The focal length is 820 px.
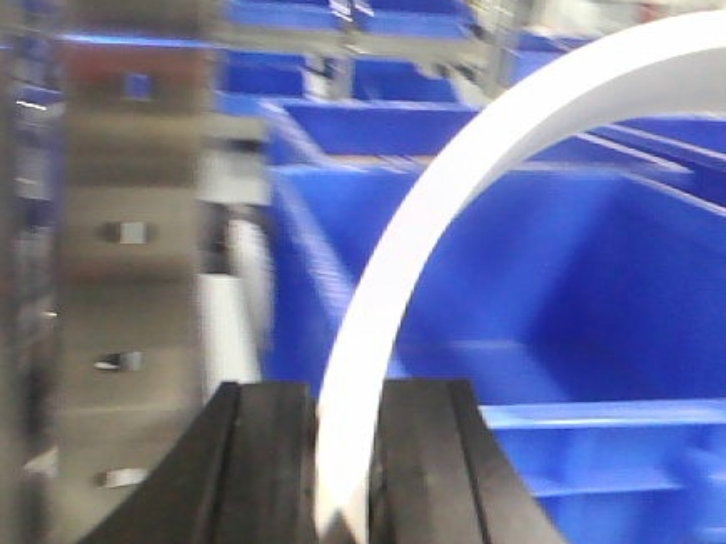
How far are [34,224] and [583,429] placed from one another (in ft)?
0.673

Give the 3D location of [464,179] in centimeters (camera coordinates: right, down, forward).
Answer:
(1.4, -1.3, 11.5)

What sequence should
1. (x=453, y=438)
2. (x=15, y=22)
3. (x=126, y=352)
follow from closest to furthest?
(x=453, y=438) → (x=15, y=22) → (x=126, y=352)

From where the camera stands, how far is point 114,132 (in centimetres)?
28.4

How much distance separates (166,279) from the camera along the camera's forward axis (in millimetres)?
288

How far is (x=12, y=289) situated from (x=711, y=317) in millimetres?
472

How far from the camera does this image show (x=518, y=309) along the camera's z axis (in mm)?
729

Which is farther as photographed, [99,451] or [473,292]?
[473,292]

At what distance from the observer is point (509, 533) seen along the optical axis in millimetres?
82

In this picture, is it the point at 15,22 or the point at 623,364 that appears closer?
the point at 15,22

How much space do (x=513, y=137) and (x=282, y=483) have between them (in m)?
0.058

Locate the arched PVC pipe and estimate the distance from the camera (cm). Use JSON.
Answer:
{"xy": [504, 130], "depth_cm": 11.7}

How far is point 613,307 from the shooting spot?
0.693m

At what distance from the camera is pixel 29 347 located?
11.36 inches

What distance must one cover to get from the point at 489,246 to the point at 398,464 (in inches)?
24.86

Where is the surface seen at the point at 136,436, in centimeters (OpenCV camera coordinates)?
(-8.7, 6.3, 31.9)

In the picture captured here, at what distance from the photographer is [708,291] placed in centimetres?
58.5

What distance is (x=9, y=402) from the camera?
289mm
